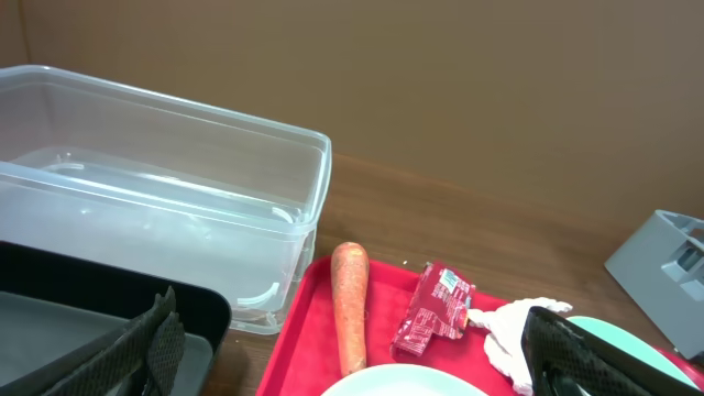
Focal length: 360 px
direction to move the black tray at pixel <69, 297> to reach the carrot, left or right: right
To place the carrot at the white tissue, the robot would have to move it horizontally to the right in the image.
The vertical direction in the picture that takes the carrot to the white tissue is down.
